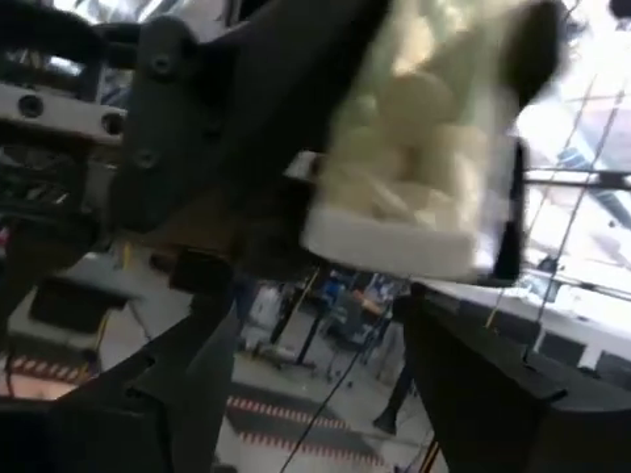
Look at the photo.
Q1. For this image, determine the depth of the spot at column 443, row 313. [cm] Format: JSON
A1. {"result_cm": 9.6}

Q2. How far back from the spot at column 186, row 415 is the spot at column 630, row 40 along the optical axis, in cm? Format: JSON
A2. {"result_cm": 217.1}

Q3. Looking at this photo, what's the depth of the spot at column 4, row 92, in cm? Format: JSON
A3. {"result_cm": 11.6}

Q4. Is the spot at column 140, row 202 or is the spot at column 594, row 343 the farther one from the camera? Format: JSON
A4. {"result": "spot at column 594, row 343"}

